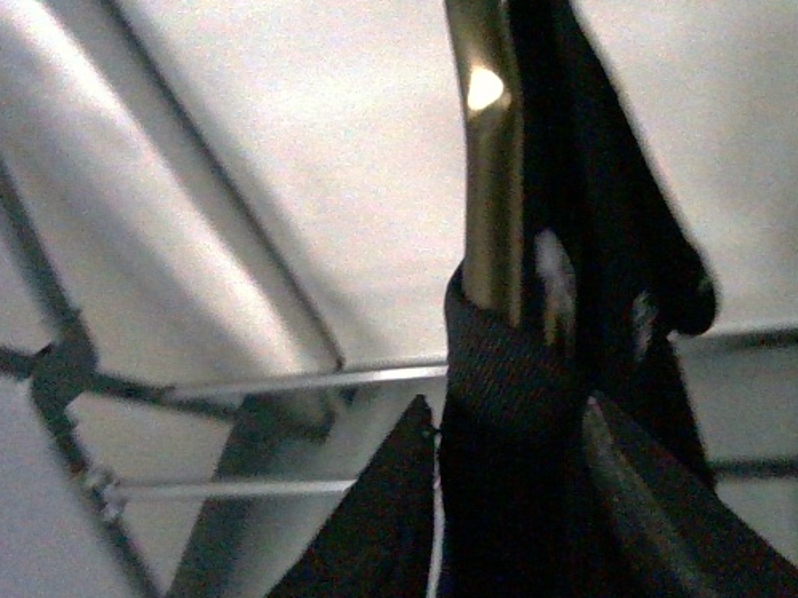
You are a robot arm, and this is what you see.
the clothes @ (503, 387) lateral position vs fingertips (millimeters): right by 1
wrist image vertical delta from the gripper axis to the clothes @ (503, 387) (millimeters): up by 10
